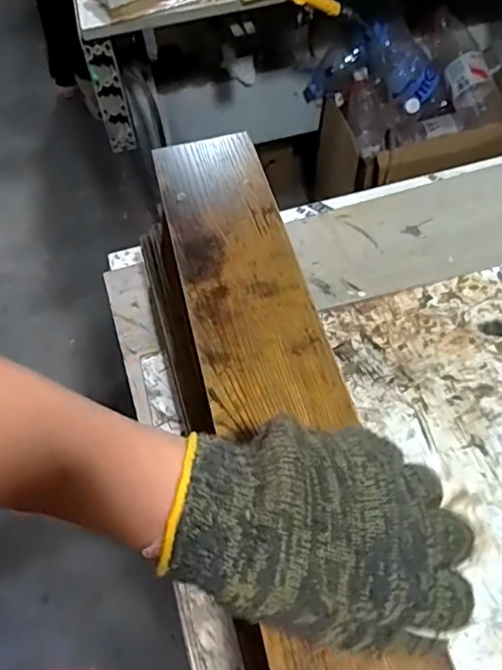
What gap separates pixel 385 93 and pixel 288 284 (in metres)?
1.21

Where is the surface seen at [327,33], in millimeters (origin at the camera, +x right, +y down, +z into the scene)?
(181, -720, 1409)

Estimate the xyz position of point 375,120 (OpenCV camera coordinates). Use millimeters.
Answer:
(312, -539, 1484)

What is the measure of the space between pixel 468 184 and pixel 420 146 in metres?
0.76

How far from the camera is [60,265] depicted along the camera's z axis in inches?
75.93

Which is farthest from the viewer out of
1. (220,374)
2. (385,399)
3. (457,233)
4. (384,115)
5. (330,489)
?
(384,115)

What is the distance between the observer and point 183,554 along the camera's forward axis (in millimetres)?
233

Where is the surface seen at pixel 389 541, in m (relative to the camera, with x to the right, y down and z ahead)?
(0.056, 0.084, 0.233)

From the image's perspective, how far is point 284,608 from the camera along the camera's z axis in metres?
0.23

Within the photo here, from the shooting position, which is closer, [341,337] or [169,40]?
[341,337]

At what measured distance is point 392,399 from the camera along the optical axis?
0.52 meters

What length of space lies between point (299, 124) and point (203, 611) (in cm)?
149.7

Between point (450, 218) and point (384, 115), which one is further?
point (384, 115)

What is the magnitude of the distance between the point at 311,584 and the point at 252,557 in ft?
0.09

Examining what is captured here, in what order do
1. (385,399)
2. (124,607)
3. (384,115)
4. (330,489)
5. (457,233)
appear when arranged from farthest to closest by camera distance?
(384,115) → (124,607) → (457,233) → (385,399) → (330,489)

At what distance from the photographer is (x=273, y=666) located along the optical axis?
273 millimetres

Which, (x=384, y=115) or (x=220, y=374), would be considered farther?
(x=384, y=115)

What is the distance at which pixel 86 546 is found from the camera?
1.33 meters

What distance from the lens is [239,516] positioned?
23.6 cm

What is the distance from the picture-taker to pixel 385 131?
149.0 centimetres

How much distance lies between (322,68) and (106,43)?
0.66 m

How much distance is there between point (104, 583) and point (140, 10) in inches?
46.64

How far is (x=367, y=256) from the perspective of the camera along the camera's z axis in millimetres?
626
